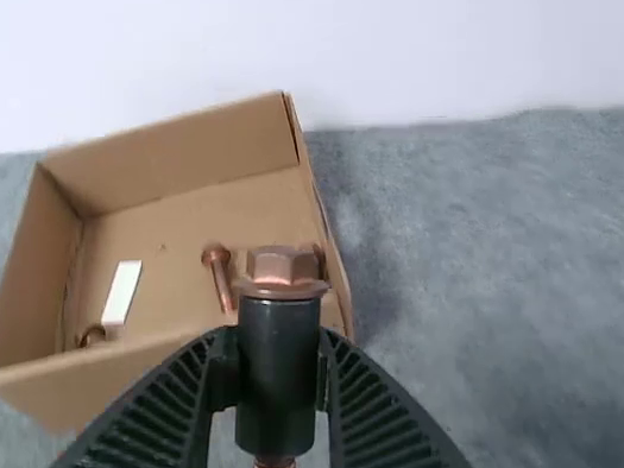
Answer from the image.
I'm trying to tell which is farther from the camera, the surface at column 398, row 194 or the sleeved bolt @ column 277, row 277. The surface at column 398, row 194.
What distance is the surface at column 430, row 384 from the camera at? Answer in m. 0.297 meters.
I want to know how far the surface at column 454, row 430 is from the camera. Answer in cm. 27.8 centimeters.
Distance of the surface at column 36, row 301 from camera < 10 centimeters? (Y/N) N.
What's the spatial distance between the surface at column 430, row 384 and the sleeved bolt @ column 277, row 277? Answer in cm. 20.8 centimeters.
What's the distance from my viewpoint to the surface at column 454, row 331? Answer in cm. 31.6 centimeters.
